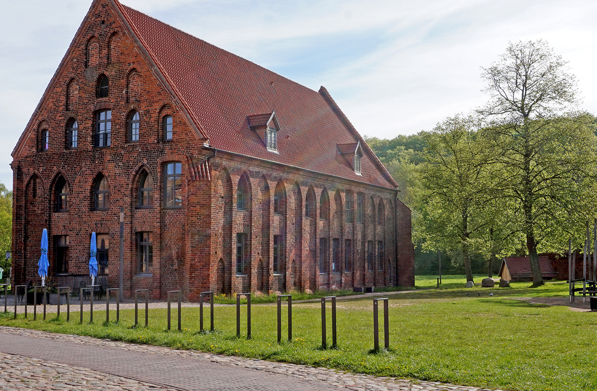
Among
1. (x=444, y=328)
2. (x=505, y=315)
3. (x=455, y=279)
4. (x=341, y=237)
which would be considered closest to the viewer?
(x=444, y=328)

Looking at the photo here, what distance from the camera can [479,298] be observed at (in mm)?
29414

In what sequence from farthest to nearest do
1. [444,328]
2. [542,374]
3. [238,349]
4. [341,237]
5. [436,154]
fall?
[436,154] → [341,237] → [444,328] → [238,349] → [542,374]

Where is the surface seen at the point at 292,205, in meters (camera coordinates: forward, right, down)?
(33.37, -0.33, 0.53)

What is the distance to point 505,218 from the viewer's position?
38.7m

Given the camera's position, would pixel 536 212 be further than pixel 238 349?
Yes

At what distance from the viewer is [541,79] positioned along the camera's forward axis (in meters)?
40.1

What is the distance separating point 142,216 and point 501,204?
883 inches

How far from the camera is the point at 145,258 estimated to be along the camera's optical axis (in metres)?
28.1

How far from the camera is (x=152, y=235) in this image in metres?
28.0

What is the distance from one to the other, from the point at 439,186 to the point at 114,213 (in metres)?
26.7

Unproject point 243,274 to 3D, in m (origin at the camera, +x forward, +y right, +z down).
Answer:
(29.52, -2.51, 3.57)

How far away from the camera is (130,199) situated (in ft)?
93.3

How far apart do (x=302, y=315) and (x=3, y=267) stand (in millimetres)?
55975

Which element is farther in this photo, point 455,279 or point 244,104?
point 455,279

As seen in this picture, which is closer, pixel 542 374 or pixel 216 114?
pixel 542 374

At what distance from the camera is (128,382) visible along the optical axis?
342 inches

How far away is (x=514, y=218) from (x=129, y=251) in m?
22.3

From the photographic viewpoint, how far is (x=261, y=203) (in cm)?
3103

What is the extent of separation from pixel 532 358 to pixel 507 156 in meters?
31.3

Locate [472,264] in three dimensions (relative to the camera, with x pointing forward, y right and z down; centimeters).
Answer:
(7979, 2115, 834)

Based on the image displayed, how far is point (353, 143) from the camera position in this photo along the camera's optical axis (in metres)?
41.2

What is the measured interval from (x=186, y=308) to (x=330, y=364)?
12.6m
